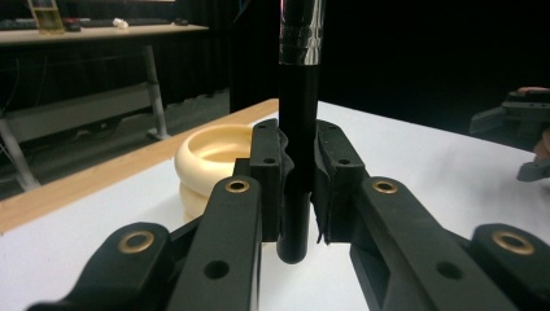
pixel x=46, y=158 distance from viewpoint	163 cm
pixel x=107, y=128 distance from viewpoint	201 cm
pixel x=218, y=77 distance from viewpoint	275 cm
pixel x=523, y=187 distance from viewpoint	40 cm
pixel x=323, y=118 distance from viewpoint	59 cm
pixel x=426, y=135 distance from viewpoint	54 cm
